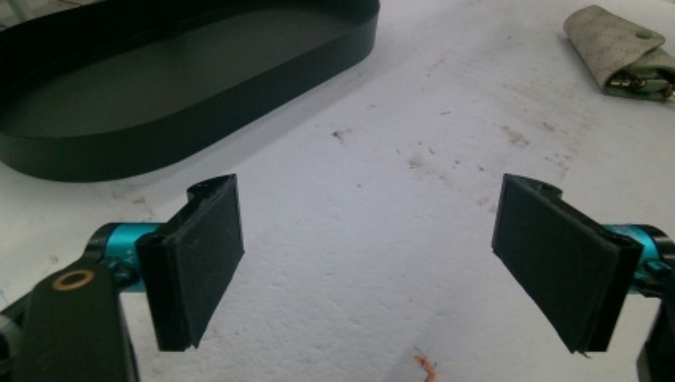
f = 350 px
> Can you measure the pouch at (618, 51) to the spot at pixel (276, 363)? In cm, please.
32.3 cm.
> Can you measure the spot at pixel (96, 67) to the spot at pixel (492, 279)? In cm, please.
29.5 cm.
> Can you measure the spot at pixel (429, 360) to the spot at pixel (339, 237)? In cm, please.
6.4 cm.
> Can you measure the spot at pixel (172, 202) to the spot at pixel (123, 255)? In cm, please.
10.8 cm.
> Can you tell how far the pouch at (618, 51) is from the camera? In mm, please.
263 mm.
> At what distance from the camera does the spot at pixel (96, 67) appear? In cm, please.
25.1 cm.
